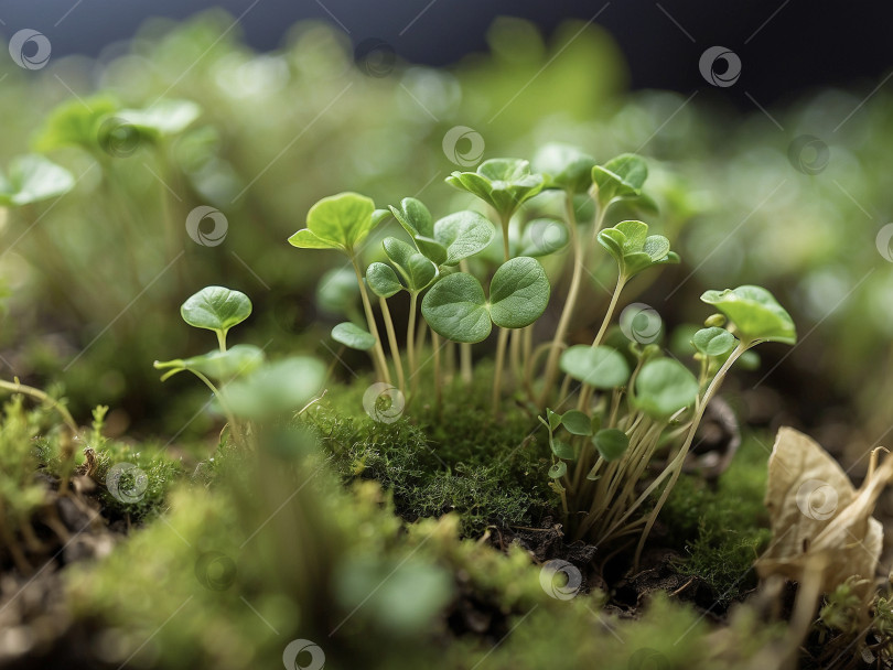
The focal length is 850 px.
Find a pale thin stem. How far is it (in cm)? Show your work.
Location: (685, 447)
Edges: (634, 562), (740, 342)
Apparent span = sqrt((740 - 634)^2 + (562 - 342)^2) = 244 px
Physical span ≈ 2.4 cm
Depth = focal length * physical span / apparent span = 850 * 2.4 / 244 = 8.4 cm
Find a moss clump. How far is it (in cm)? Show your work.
Location: (443, 454)
Edges: (307, 419), (553, 494)
Apparent span = sqrt((553 - 307)^2 + (494 - 419)^2) = 257 px
Physical span ≈ 2.6 cm
Depth = focal length * physical span / apparent span = 850 * 2.6 / 257 = 8.6 cm
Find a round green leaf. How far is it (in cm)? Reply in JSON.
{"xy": [219, 363], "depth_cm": 7.3}
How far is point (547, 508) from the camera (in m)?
0.085
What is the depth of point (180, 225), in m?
0.121
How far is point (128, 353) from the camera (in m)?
0.114
